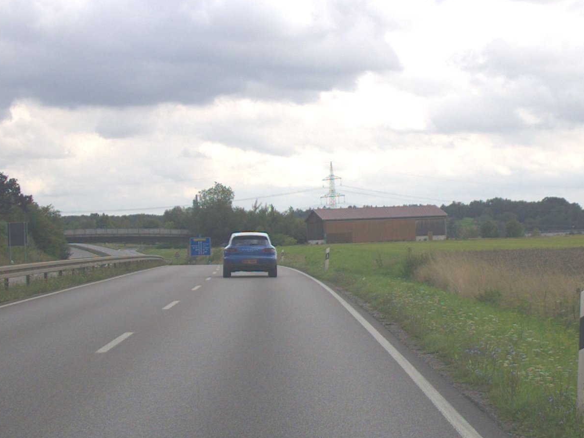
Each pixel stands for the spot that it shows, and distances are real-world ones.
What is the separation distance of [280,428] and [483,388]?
3957 millimetres

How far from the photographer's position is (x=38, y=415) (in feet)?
44.5

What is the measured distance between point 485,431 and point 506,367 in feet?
14.6

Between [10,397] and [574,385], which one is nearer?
[574,385]

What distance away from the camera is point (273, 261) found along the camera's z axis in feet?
191

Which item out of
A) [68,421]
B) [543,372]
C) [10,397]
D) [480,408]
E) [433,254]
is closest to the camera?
[68,421]

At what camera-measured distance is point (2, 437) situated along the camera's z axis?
39.8 ft

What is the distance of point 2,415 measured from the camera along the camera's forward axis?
13545mm

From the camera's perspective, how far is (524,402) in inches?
540

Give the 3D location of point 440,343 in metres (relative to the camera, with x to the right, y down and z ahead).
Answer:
(1.90, 1.57, 21.37)

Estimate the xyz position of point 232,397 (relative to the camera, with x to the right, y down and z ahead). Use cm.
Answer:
(-53, 157, 1479)

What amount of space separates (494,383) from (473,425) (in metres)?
3.38

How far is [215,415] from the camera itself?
13.2 m

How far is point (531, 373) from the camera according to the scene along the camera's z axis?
52.5 ft

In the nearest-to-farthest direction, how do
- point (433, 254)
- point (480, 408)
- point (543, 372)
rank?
point (480, 408) < point (543, 372) < point (433, 254)

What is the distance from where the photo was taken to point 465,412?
1359cm

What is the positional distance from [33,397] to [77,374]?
2345 millimetres

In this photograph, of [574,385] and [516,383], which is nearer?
[574,385]

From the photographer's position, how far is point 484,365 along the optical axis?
16.6m

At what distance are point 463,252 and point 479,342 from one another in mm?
33907

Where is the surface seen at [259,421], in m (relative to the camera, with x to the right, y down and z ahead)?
(-0.25, 1.57, 12.99)

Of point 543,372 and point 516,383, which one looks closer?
point 516,383

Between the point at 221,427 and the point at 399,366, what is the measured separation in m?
5.87
